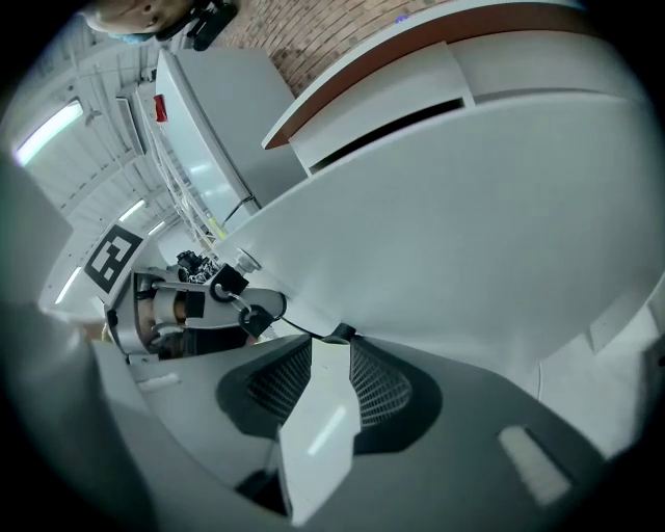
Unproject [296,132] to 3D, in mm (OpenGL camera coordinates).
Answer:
(-78, 269, -265)

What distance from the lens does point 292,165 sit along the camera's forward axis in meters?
0.603

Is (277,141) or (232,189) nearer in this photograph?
(277,141)

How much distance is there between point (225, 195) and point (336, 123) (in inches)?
19.70

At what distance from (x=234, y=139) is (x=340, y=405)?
1.026 metres

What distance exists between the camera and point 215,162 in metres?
0.393

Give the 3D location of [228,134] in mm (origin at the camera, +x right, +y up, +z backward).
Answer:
(-377, 454, -400)

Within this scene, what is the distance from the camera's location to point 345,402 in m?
0.447

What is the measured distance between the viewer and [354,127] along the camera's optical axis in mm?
208

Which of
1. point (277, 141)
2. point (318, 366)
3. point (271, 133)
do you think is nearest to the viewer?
point (271, 133)

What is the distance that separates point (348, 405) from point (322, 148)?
744 mm

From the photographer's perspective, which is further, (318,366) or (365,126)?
(318,366)

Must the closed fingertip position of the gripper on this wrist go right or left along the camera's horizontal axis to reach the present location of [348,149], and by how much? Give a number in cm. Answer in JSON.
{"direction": "right", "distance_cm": 3.2}

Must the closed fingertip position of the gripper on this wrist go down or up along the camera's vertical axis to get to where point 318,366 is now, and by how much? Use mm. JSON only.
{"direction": "down", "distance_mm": 402}

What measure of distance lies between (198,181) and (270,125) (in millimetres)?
433

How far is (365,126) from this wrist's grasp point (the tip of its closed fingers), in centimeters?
28.9

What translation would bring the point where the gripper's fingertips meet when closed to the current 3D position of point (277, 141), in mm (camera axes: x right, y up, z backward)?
(-110, 304, -162)

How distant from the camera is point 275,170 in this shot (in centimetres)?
55.0

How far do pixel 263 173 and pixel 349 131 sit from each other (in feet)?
1.425

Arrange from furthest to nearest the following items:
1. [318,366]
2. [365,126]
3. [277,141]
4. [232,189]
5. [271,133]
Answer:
[318,366]
[232,189]
[277,141]
[271,133]
[365,126]

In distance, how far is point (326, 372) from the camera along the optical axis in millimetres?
574

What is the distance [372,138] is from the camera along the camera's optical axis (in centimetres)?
21.4

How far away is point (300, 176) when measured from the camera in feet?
2.085

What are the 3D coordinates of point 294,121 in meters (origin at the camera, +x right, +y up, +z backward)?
(-0.069, 0.244, -0.212)

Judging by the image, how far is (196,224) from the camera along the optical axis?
1331mm

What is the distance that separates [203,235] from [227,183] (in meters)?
1.450
